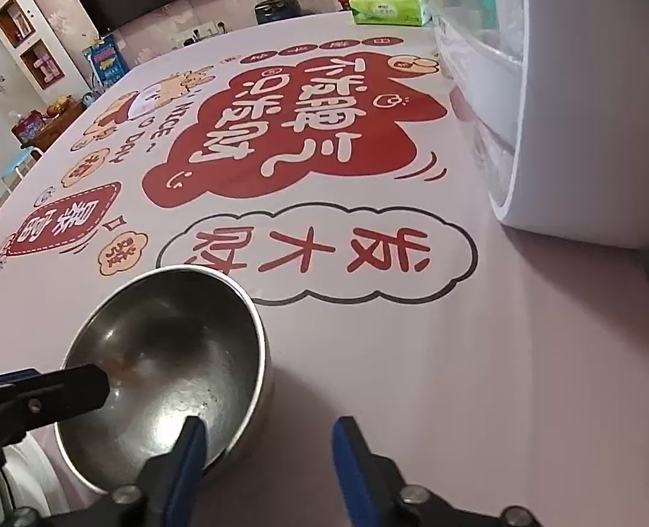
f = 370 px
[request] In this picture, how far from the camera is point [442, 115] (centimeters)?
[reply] ~31.8 cm
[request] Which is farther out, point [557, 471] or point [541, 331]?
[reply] Point [541, 331]
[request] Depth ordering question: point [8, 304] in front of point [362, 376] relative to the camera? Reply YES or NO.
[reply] NO
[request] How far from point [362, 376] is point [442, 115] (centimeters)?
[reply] ~26.4 cm
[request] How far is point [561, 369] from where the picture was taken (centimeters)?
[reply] ~15.6 cm
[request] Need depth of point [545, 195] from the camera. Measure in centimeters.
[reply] ~16.6 cm
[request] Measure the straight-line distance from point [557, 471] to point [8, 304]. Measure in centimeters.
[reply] ~48.0 cm
